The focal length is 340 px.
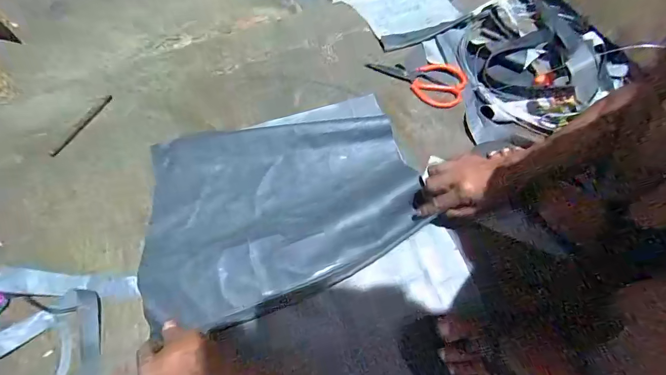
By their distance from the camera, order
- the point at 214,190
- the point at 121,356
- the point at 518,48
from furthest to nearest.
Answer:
1. the point at 518,48
2. the point at 214,190
3. the point at 121,356

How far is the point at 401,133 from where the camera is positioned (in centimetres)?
65.0

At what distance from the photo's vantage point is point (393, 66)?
2.307ft

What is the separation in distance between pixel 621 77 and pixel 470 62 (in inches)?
11.43

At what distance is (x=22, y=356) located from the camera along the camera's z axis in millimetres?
467

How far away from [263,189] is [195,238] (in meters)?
0.134

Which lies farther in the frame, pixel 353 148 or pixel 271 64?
pixel 271 64

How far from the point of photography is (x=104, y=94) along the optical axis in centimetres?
66.1

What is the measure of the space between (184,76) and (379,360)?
2.063 feet

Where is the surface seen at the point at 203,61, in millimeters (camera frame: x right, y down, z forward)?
(-268, -260, 700)

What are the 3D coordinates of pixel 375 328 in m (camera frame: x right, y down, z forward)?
(0.062, 0.205, 0.493)

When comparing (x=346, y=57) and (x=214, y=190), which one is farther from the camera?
(x=346, y=57)

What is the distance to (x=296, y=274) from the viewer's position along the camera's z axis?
51.1 centimetres

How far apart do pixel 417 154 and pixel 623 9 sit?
491mm

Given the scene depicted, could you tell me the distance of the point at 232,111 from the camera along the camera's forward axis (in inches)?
26.60

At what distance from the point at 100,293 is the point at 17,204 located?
0.735ft

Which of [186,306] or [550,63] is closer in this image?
[186,306]

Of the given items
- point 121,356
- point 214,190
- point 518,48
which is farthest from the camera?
point 518,48

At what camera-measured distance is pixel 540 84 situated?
65.3 cm

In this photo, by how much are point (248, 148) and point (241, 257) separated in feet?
0.643

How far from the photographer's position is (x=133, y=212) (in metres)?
0.571

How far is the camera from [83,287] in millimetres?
503

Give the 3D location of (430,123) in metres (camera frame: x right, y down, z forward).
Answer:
(0.187, -0.123, 0.652)
